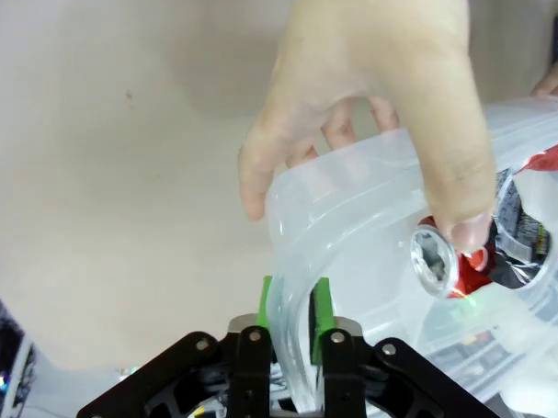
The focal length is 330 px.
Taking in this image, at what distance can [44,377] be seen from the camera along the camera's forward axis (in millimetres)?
1591

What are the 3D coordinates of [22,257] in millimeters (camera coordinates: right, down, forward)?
(-351, 64, 357)

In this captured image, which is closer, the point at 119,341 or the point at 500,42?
the point at 500,42

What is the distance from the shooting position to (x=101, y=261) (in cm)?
38.7

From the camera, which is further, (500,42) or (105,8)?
(500,42)

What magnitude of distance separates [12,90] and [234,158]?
0.27 m

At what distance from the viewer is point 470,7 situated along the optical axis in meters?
0.31

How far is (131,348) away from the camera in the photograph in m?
0.48

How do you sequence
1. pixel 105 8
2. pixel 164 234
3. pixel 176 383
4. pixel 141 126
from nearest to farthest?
pixel 176 383 → pixel 105 8 → pixel 141 126 → pixel 164 234

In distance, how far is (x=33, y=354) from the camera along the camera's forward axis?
1.49 meters

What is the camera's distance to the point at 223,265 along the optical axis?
0.43 m

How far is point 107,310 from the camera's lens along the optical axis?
1.406 ft

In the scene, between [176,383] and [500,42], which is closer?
[176,383]

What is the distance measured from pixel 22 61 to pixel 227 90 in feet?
0.75

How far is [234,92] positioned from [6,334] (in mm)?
2176

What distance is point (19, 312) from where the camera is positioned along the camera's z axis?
40.1 cm

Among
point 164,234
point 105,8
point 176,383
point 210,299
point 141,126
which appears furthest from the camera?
point 210,299

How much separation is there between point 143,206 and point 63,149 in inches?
4.53

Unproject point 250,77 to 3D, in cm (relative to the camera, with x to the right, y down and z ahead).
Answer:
(-2.8, -13.2, 31.7)

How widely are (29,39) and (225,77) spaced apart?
8.57 inches

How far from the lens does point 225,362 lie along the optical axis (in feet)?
0.34

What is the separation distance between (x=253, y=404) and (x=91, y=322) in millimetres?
471

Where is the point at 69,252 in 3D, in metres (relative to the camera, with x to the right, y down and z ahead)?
(-0.271, 0.054, 0.369)
